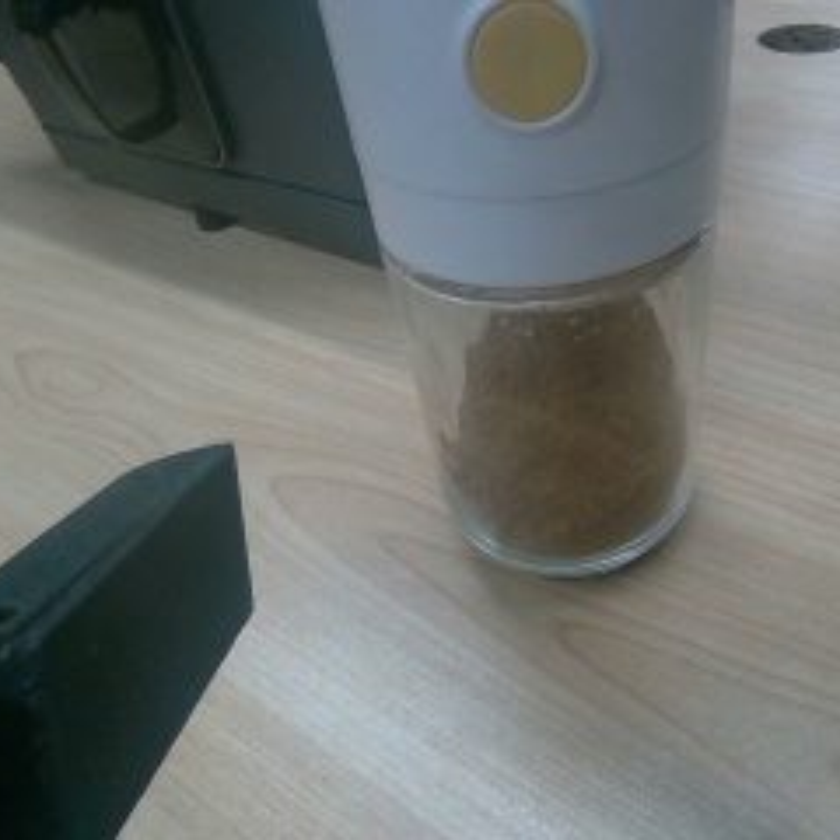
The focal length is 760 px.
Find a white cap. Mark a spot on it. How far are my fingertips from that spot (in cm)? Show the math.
Where the fingertips would meet: pixel (590, 464), depth: about 11.2 cm
White cap: pixel (540, 106), depth: about 8.9 cm
Forward = object depth - fingertip depth = 8.9 - 11.2 = -2.3 cm
Right of the fingertips: about -0.8 cm
Down from the fingertips: about -4.3 cm
Total distance = sqrt(forward^2 + right^2 + down^2) = sqrt((-2.3)^2 + (-0.8)^2 + (-4.3)^2) = 4.9 cm
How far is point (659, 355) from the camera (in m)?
0.124
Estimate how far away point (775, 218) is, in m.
0.266
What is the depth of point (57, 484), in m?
0.202
